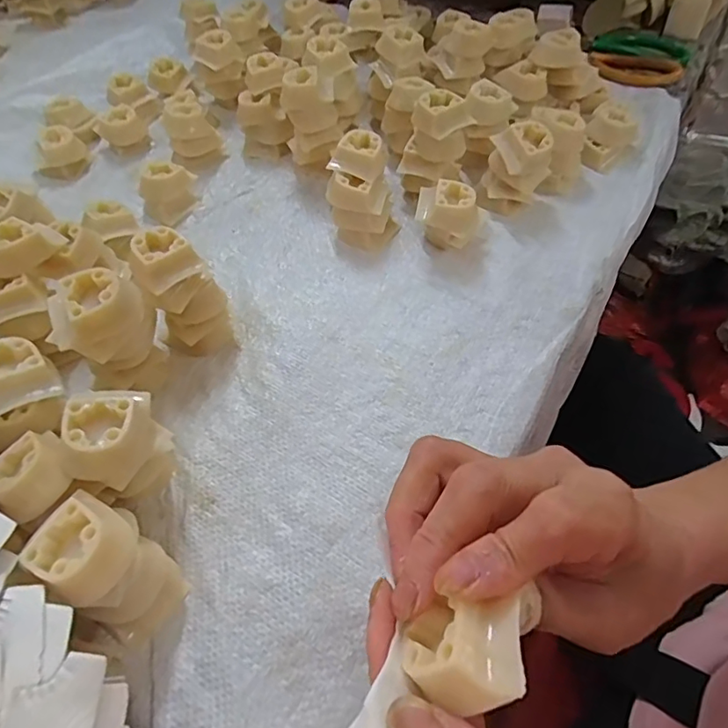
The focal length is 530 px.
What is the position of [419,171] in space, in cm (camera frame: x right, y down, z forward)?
(4.5, -15.5, 42.8)

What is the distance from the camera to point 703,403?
1146 millimetres

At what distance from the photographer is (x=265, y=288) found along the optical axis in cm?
40.1

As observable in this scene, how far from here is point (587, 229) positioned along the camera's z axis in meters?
0.42

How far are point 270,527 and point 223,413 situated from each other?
0.08 metres

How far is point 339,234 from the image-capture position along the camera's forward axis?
1.418ft

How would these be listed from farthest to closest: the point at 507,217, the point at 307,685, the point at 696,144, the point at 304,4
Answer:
1. the point at 696,144
2. the point at 304,4
3. the point at 507,217
4. the point at 307,685

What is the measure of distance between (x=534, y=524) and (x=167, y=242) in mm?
276

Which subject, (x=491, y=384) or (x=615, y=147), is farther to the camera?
(x=615, y=147)

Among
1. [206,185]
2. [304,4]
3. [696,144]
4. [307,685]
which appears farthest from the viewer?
[696,144]

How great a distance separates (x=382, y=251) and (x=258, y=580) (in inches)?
10.14

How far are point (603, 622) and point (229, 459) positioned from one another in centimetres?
21.9

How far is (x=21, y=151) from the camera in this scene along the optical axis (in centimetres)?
51.8

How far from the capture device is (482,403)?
34.0 cm

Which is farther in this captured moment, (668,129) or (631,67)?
(631,67)

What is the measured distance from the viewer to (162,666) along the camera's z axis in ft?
0.85

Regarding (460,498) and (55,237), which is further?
(55,237)

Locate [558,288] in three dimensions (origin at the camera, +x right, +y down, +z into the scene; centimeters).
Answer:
(14.4, -5.6, 39.3)

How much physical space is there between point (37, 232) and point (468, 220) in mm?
289

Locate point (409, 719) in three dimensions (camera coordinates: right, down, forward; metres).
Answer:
(0.012, 0.098, 0.146)

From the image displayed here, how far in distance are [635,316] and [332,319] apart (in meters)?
1.03

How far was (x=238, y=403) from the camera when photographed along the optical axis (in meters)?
0.34

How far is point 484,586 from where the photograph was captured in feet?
0.51
